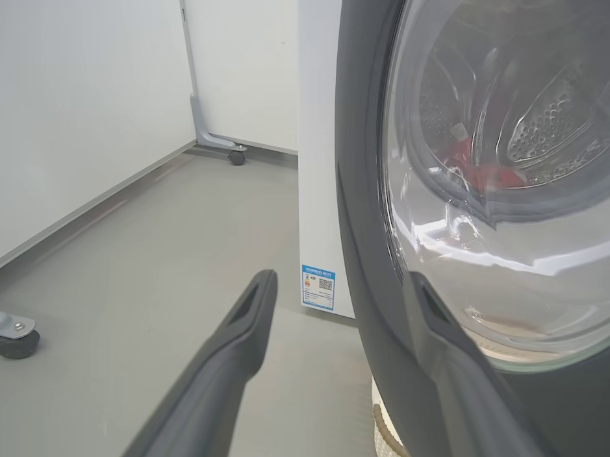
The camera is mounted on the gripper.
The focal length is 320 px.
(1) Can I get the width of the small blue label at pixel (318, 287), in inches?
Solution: approximately 2.4in
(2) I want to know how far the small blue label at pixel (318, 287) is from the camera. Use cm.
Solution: approximately 58.4cm
